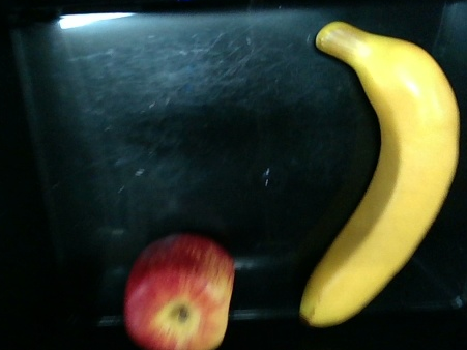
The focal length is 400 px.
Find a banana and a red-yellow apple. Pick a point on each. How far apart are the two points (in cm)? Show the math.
Banana: pixel (398, 177), depth ~ 23.2 cm
Red-yellow apple: pixel (178, 296), depth ~ 22.8 cm
Difference across the image ~ 14.4 cm
Depth difference = 23.2 - 22.8 = 0.4 cm
Total distance = sqrt(difference across the image**2 + depth difference**2) = sqrt(14.4**2 + 0.4**2) = 14.4 cm
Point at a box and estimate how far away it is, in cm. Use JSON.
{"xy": [170, 125], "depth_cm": 25.5}
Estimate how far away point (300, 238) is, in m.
0.28
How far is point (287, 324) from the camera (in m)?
0.29
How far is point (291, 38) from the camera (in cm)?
23.4
